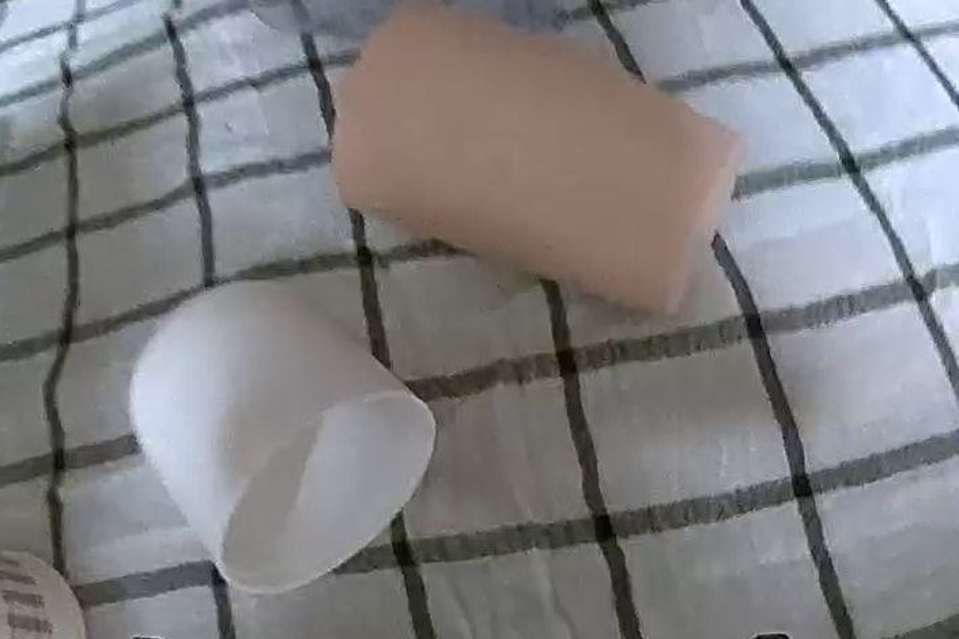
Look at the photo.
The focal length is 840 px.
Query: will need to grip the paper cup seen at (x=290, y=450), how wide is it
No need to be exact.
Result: 8 centimetres
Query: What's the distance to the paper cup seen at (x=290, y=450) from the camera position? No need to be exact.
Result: 19 centimetres
